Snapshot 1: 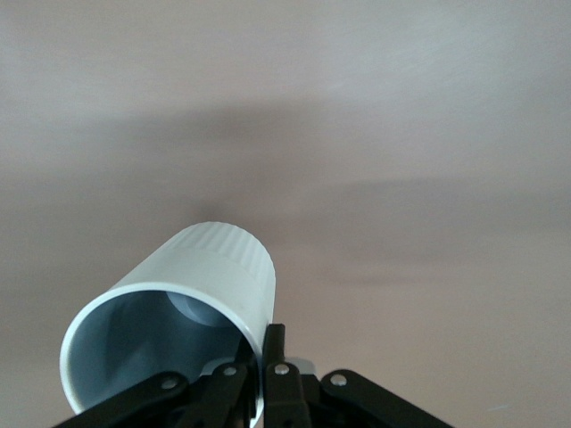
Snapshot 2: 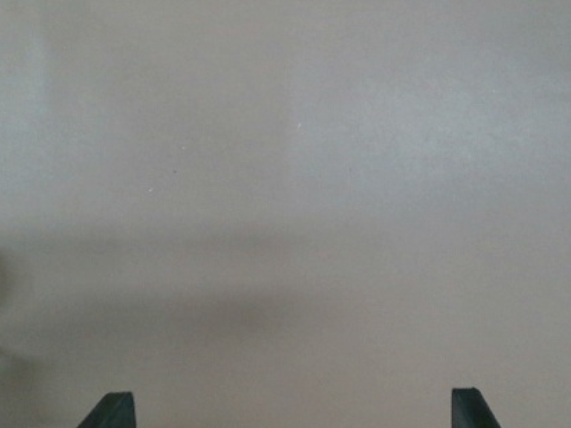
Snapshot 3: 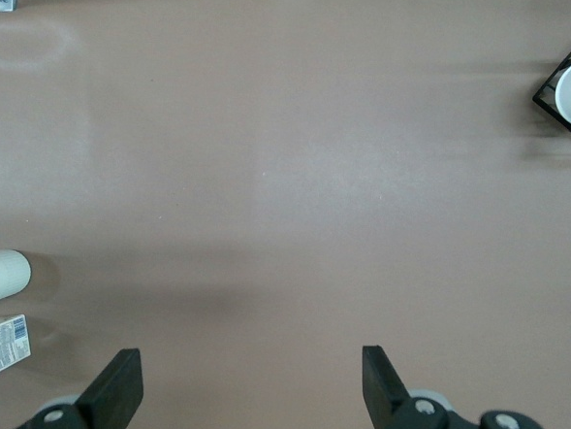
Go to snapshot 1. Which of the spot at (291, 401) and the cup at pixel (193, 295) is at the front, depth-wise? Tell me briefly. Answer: Pretty sure it's the spot at (291, 401).
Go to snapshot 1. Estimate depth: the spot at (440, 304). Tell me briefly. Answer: Looks like 346 millimeters.
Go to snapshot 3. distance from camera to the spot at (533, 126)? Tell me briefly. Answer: Its depth is about 602 millimeters.
